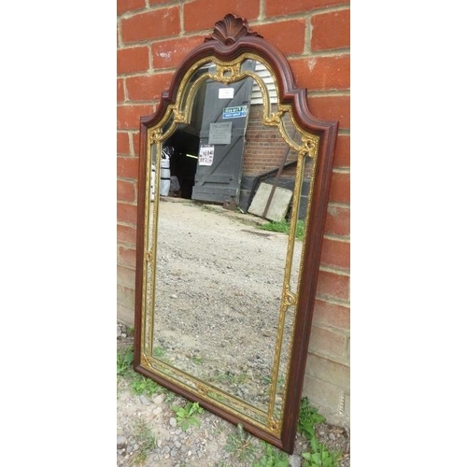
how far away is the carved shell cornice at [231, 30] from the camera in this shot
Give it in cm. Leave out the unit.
95.8
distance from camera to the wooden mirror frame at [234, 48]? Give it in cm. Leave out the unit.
94.6
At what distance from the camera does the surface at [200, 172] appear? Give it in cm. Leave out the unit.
105.5
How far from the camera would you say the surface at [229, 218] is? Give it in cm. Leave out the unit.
103.6
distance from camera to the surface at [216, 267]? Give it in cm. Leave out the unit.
111.5
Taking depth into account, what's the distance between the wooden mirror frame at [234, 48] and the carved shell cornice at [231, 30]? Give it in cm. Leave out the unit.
5.2
